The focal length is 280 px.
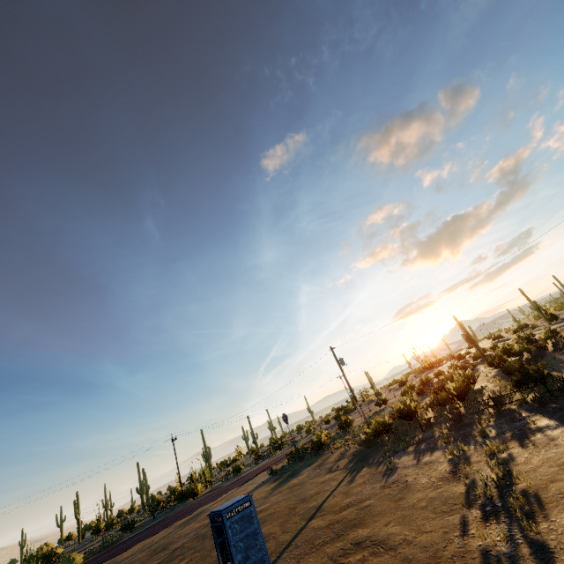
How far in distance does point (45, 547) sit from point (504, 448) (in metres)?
98.6

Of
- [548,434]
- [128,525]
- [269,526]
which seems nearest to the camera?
[548,434]

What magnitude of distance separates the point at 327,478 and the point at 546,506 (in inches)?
550

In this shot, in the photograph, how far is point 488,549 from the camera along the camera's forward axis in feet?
20.7

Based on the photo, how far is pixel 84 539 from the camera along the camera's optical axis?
49.9m

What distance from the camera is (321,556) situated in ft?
30.4

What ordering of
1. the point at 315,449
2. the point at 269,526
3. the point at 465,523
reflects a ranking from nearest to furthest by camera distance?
the point at 465,523, the point at 269,526, the point at 315,449

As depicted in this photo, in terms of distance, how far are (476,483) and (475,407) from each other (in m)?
11.7

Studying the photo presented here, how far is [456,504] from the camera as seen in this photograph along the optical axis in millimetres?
8789

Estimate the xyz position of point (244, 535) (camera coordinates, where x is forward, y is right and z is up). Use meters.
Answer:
(7.68, -1.02, -6.90)

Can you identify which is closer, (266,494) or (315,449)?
(266,494)

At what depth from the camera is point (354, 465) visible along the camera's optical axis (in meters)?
18.5

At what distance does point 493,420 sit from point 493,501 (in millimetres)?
9013

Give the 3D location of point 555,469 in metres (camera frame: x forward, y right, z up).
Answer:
(8.32, 8.07, -5.53)

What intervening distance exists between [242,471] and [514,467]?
41472mm

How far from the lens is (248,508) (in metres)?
8.08

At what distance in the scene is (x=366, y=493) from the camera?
13031mm

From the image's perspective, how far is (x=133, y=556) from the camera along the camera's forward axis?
66.0 feet

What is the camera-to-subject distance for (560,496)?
701 cm

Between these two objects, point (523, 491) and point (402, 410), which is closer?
point (523, 491)

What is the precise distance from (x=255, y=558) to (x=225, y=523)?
1.19 meters

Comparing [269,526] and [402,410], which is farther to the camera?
[402,410]

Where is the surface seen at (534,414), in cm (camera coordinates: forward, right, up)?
(1341, 1200, -631)
